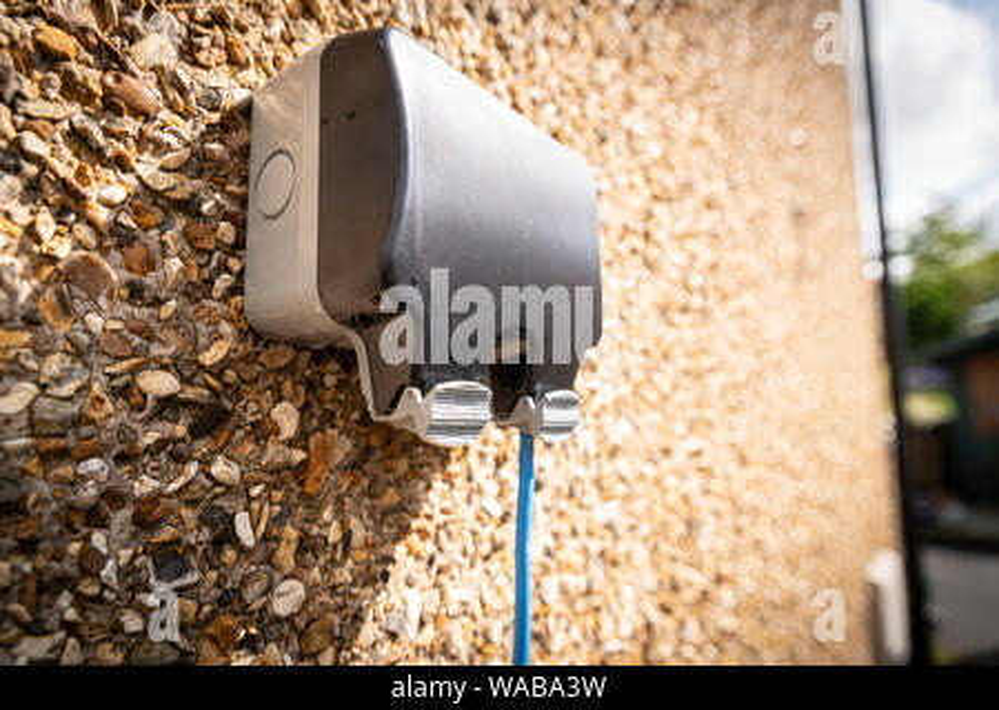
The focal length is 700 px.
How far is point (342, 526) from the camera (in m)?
0.280
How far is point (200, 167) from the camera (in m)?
0.246
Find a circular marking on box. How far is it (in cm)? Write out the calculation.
Position in the image: (276, 185)
Edges: (269, 218), (283, 151)
Apparent size = √((283 − 269)² + (218 − 151)²) = 68 px
Physical size ≈ 2.3 cm
Depth = focal length × physical size ÷ apparent size = 700 × 2.3 ÷ 68 = 23.7 cm
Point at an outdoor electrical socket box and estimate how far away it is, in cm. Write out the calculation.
Position in the image: (425, 238)
Edges: (296, 65), (567, 433)
Apparent size = √((567 − 296)² + (433 − 65)²) = 457 px
Physical size ≈ 14.8 cm
Depth = focal length × physical size ÷ apparent size = 700 × 14.8 ÷ 457 = 22.7 cm
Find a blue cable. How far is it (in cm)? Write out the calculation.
Position in the image: (522, 553)
Edges: (520, 664), (527, 433)
Apparent size = √((527 − 520)² + (664 − 433)²) = 231 px
Physical size ≈ 9.7 cm
Depth = focal length × physical size ÷ apparent size = 700 × 9.7 ÷ 231 = 29.4 cm
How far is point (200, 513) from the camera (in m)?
0.238
